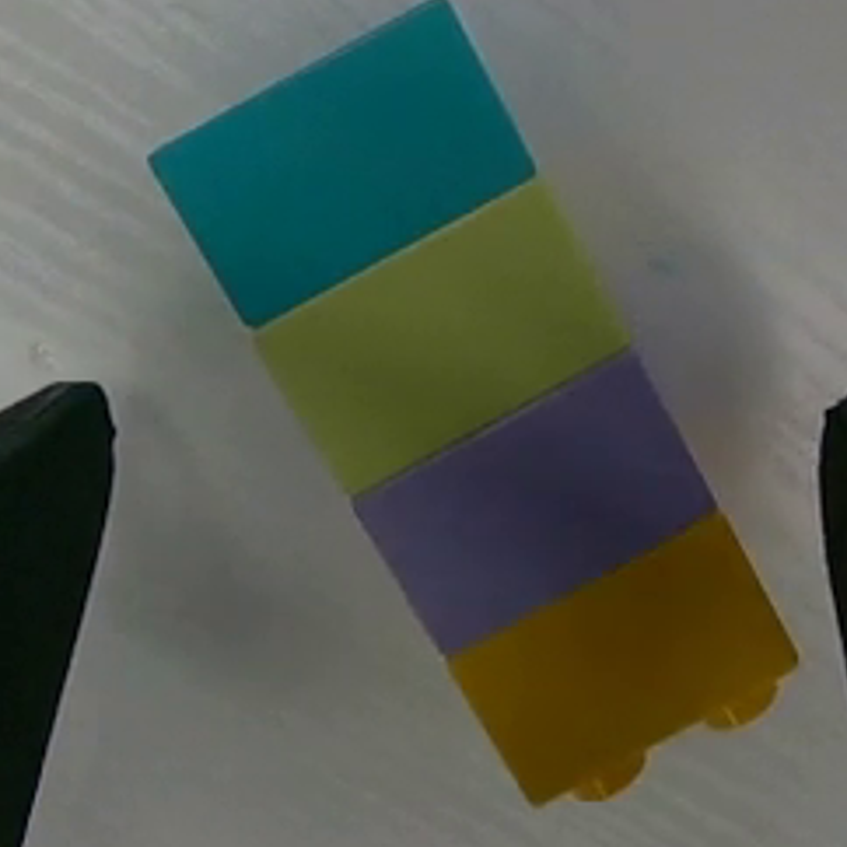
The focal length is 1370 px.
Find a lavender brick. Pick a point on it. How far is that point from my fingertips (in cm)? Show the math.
Where the fingertips would meet: pixel (453, 419), depth ≈ 14.9 cm
Lavender brick: pixel (582, 477), depth ≈ 13.1 cm
Ahead = object depth − fingertip depth = 13.1 − 14.9 = -1.8 cm
Right of the fingertips ≈ 1.3 cm
Down from the fingertips ≈ 0.4 cm
Distance = √(ahead² + right² + down²) = √((-1.8)² + 1.3² + 0.4²) = 2.3 cm
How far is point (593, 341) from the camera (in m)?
0.129
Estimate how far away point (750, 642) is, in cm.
13.5
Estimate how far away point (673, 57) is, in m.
0.157
